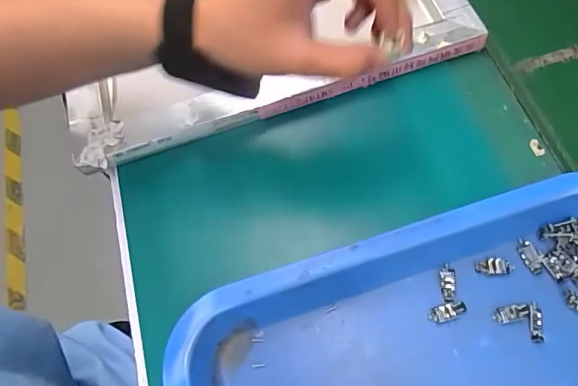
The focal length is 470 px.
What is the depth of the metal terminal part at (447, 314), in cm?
32.8
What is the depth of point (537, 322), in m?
0.319
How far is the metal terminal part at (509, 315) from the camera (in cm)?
32.4
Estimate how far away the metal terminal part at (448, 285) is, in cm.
33.6
